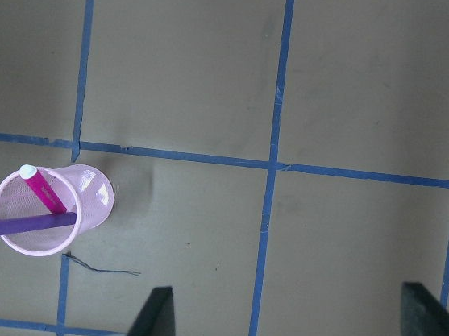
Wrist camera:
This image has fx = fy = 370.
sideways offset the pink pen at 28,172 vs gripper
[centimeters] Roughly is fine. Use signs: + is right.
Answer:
-23
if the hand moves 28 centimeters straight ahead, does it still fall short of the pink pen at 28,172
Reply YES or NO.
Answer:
NO
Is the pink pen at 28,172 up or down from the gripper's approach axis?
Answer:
up
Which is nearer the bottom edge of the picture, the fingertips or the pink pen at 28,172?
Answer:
the fingertips
